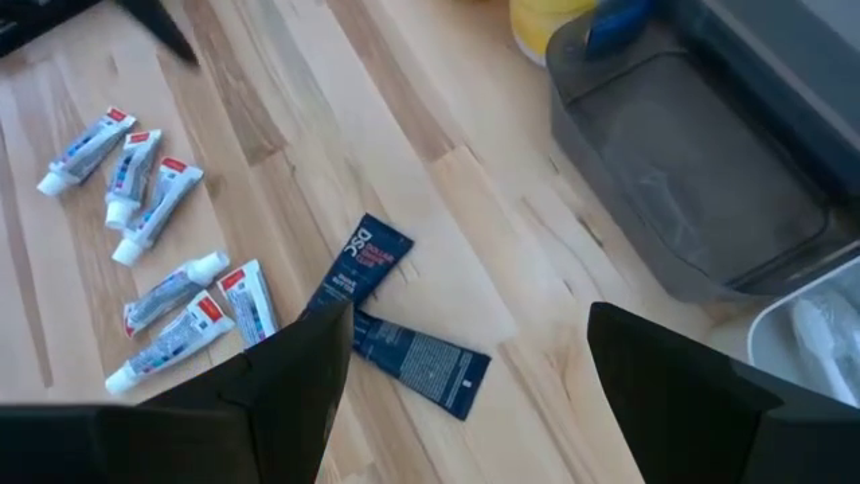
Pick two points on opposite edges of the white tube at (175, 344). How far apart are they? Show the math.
Actual size ≈ 10.5 cm
Opposite edges: (119, 393), (219, 307)
Size in the image = sqrt((219 - 119)^2 + (393 - 307)^2) = 132 px
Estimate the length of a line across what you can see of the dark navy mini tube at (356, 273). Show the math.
Actual size ≈ 3.6 cm
Opposite edges: (336, 260), (376, 286)
Size in the image = sqrt((376 - 336)^2 + (286 - 260)^2) = 48 px
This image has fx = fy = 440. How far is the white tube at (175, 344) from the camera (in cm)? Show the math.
Depth = focal length * actual size / size in the image = 440 * 10.5 / 132 = 35.0 cm
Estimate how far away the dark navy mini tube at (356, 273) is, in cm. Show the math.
Depth = focal length * actual size / size in the image = 440 * 3.6 / 48 = 33.0 cm
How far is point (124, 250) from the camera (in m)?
0.364
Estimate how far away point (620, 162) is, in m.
0.328
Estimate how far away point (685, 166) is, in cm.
31.9
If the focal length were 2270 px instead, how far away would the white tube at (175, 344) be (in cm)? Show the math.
Depth = focal length * actual size / size in the image = 2270 * 10.5 / 132 = 180.6 cm
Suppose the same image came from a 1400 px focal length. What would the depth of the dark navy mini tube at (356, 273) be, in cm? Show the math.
Depth = focal length * actual size / size in the image = 1400 * 3.6 / 48 = 105.0 cm
